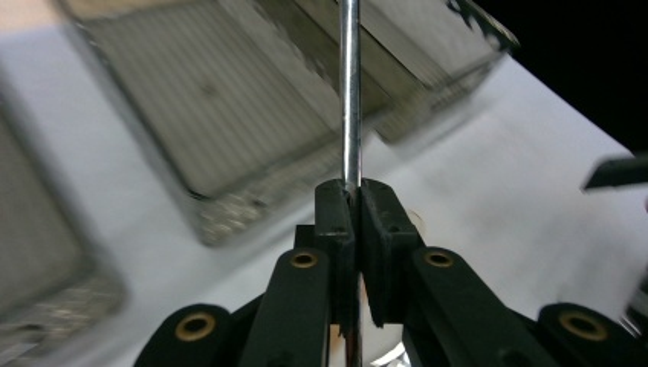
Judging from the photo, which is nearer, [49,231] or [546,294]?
[49,231]

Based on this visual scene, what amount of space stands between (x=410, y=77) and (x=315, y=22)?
150mm

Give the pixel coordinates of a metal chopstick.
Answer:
(350, 92)

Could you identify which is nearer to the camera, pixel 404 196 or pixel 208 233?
pixel 208 233

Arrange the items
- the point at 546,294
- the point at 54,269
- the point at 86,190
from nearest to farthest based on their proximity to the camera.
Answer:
the point at 54,269
the point at 86,190
the point at 546,294

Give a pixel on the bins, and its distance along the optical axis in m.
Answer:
(190, 115), 0.278 m

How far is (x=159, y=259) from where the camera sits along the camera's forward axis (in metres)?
0.22

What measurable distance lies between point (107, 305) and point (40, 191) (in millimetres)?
99

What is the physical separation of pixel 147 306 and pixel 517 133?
1.289 ft

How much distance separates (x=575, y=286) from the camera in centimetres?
28.8

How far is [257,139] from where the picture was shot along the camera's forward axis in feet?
0.93

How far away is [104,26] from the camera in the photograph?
0.995 feet

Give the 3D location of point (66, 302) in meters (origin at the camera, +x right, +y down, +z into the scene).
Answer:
(-0.113, 0.052, 0.145)

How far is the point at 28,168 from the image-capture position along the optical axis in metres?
0.22

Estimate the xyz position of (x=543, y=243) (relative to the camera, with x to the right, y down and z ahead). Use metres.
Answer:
(0.203, 0.055, 0.304)

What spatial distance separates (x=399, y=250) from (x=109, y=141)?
26.2 centimetres

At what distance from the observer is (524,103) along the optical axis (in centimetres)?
40.6

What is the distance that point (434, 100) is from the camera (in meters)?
0.28

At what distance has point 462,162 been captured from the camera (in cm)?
33.0
